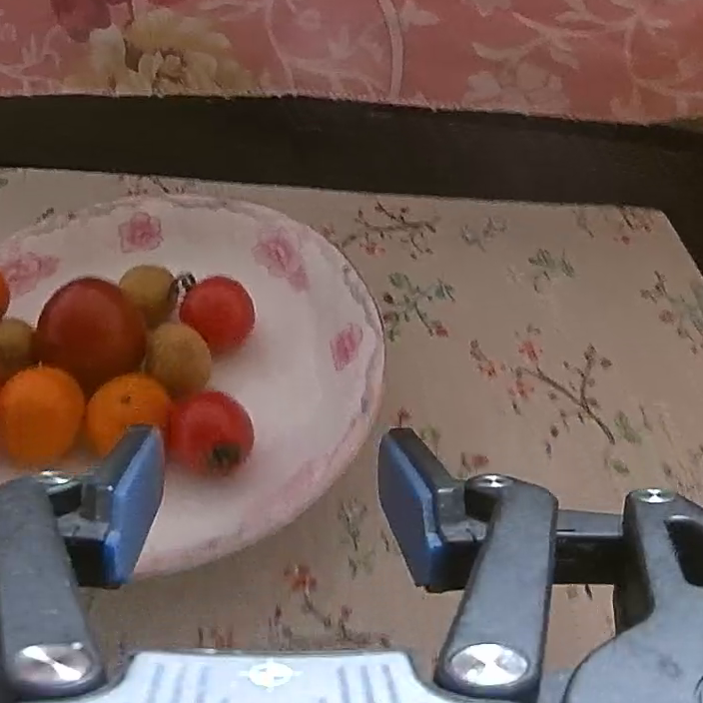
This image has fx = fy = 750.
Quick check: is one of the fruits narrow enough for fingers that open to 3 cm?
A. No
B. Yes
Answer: A.
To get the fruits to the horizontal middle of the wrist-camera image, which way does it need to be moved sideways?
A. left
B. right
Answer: B.
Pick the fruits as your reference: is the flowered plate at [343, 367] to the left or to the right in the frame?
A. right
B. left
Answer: A.
